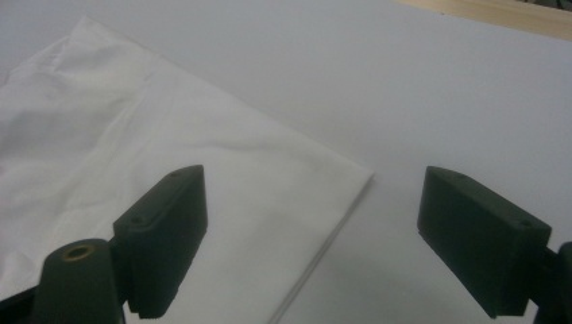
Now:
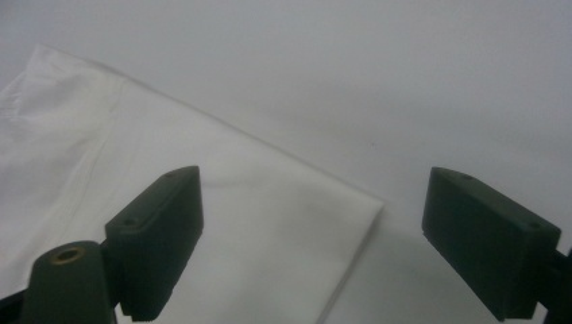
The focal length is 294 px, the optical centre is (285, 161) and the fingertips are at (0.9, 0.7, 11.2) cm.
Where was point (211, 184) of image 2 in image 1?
[226, 146]
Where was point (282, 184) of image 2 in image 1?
[289, 152]
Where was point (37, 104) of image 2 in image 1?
[76, 64]
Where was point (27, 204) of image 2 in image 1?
[65, 149]
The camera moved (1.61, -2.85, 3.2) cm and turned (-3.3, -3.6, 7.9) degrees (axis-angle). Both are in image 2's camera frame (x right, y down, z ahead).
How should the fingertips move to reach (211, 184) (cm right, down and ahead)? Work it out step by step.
Same point in image 1: (226, 146)
Lens distortion: small
With the camera's turn undone = (226, 146) rotated by (3.3, 3.6, -7.9) degrees = (242, 136)
Shift in y = 136 - 184 = -48 px
Pixels from centre = 136 - 161 = -25 px
Depth = (focal length * move down - pixels from centre * move ahead) / shift = (294 * (-2.85) - (-25) * 3.2) / (-48) = (-837.9 - (-80)) / (-48) = -757.9 / (-48) = 15.8 cm
Right of the camera = (x - centre x) * depth / focal length = (211 - 285) * 15.8 / 294 = -4.0 cm
Down from the camera = (y - centre y) * depth / focal length = (184 - 161) * 15.8 / 294 = 1.2 cm
From the fingertips = (right, down, depth) - fingertips = (-4.0, 1.2, 15.8) - (0.9, 0.7, 11.2) = (-4.9, 0.5, 4.6) cm
Would the fingertips close on that exact spot? no
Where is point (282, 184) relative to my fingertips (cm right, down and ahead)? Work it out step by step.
Same point in image 1: (289, 152)
Lens distortion: small
With the camera's turn undone = (289, 152) rotated by (3.3, 3.6, -7.9) degrees = (305, 133)
Shift in y = 133 - 184 = -51 px
Pixels from centre = 133 - 161 = -28 px
Depth = (focal length * move down - pixels from centre * move ahead) / shift = (294 * (-2.85) - (-28) * 3.2) / (-51) = (-837.9 - (-89.6)) / (-51) = -748.3 / (-51) = 14.7 cm
Right of the camera = (x - centre x) * depth / focal length = (282 - 285) * 14.7 / 294 = -0.1 cm
Down from the camera = (y - centre y) * depth / focal length = (184 - 161) * 14.7 / 294 = 1.1 cm
From the fingertips = (right, down, depth) - fingertips = (-0.1, 1.1, 14.7) - (0.9, 0.7, 11.2) = (-1.0, 0.4, 3.5) cm
Would the fingertips close on that exact spot? no
